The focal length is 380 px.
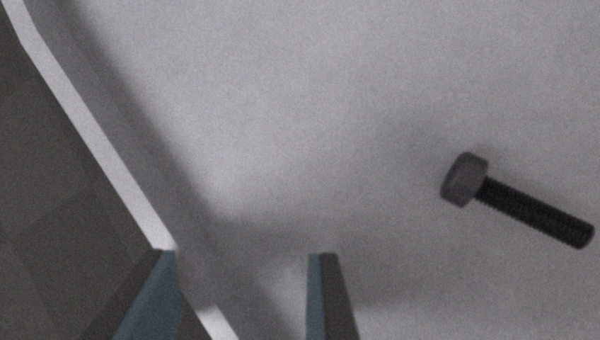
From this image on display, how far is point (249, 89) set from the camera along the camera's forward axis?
0.096 metres

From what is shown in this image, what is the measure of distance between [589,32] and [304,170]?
6.7 centimetres

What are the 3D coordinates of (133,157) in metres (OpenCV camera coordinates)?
(-0.043, -0.003, 0.097)

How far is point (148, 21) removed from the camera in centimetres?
10.1

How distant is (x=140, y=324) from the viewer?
0.220 ft

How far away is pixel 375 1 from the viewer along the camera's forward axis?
86 mm

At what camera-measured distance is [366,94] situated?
8.9cm

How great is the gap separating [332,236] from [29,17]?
0.095 metres

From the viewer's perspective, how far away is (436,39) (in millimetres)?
84

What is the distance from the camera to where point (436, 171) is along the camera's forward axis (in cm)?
8.6

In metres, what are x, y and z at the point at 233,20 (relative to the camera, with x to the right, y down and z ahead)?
(-0.017, -0.038, 0.095)

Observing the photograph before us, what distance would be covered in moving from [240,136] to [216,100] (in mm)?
11

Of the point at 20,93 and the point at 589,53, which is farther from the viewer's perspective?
the point at 20,93

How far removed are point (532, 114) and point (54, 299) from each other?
5.69 inches

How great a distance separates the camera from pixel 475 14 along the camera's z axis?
0.082 meters

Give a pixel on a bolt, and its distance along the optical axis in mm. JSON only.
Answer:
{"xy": [511, 202], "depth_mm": 76}
